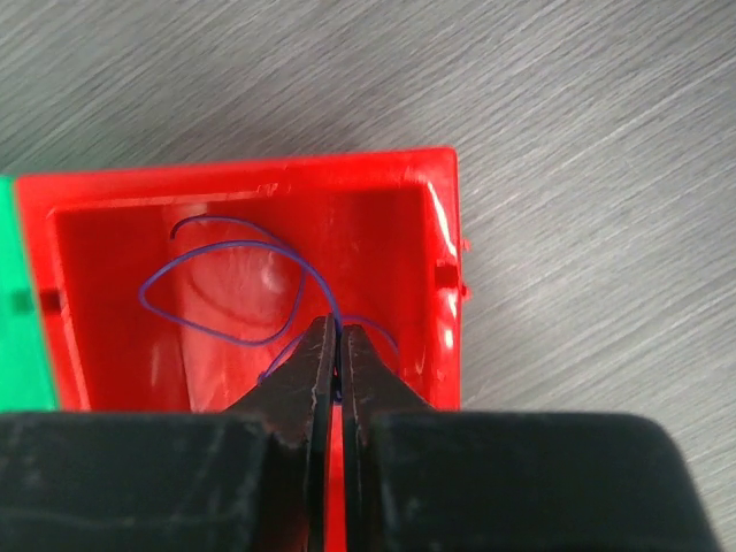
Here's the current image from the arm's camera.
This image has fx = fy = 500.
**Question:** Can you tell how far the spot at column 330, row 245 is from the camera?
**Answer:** roughly 8.3 inches

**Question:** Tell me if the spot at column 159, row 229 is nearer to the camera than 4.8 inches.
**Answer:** no

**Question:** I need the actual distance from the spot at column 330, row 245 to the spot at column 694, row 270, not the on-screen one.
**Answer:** roughly 6.3 inches

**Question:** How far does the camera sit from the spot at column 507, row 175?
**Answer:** roughly 8.3 inches

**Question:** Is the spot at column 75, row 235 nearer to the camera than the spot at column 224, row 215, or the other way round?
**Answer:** the spot at column 75, row 235

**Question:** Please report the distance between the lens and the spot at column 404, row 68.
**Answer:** roughly 7.9 inches

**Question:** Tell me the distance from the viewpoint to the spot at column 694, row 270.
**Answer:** roughly 8.8 inches

